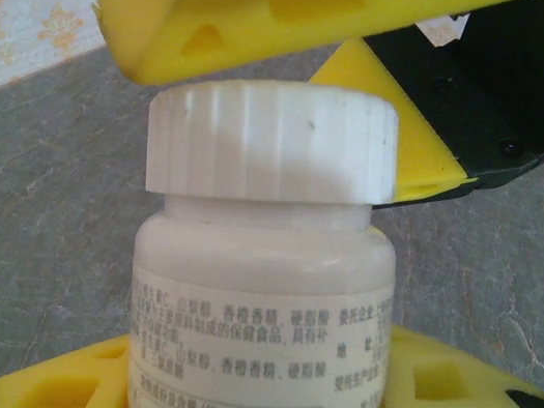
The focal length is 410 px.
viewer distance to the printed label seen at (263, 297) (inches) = 2.3
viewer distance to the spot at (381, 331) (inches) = 2.6
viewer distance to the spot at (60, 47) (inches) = 18.7
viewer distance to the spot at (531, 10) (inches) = 3.9
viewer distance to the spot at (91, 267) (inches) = 12.0
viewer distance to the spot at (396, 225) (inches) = 15.1
